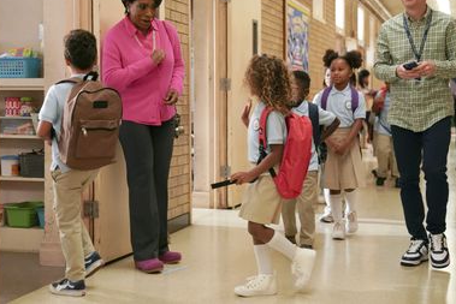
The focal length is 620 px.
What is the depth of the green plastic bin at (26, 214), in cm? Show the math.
Edges: (3, 213), (43, 211)
Actual span ≈ 26.3 cm
Apparent span = √((43 - 3)² + (213 - 211)²) = 40 px
Distance from the camera = focal length × actual span / apparent span = 620 × 26.3 / 40 = 407.6 cm
